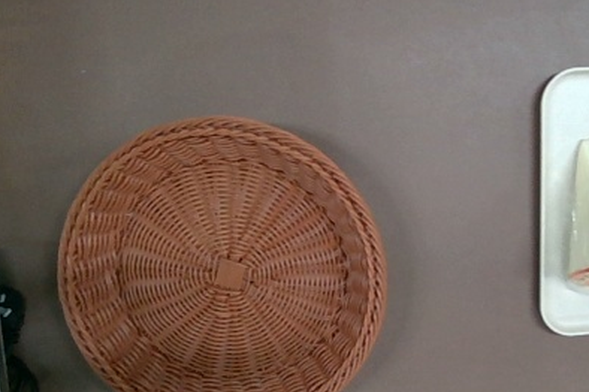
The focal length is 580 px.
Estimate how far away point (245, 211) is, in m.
0.548
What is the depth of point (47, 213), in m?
0.553
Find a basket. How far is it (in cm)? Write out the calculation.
Position in the image: (223, 256)
Edge pixels: (60, 275), (386, 275)
Apparent size = 386 − 60 = 326 px
Actual size ≈ 28.9 cm
Distance from the camera = focal length × actual size ÷ apparent size = 580 × 28.9 ÷ 326 = 51.4 cm
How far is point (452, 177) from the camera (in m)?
0.571
